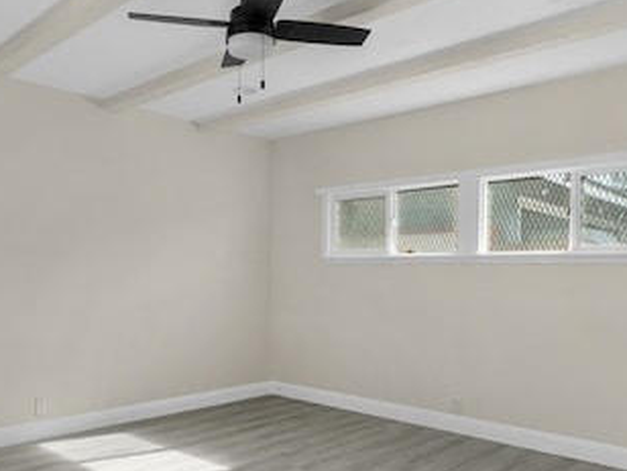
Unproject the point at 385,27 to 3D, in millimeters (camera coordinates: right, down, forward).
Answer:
(377, -1172, 3545)

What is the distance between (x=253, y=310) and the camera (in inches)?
239

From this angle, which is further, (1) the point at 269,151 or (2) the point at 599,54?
(1) the point at 269,151

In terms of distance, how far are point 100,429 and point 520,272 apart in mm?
3534

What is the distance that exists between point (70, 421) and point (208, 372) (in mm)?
1535

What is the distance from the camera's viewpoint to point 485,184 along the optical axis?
16.4ft

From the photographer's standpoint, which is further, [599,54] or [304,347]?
[304,347]

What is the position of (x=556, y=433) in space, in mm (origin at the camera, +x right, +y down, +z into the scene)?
(1719, 1452, 4494)

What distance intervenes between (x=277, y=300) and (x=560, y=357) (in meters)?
2.74

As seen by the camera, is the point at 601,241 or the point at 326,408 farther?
the point at 326,408

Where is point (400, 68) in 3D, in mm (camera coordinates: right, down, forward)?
(542, -1110, 4187)

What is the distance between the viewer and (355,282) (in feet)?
18.5

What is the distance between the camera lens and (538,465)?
416 cm

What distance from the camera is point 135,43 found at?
361 centimetres

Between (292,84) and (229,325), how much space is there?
2507 mm

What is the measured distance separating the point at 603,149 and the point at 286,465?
10.1 feet

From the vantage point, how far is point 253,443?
432cm

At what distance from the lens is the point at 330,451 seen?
4207 mm

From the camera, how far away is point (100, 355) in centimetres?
461

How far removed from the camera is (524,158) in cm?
477

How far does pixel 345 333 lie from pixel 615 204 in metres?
2.41
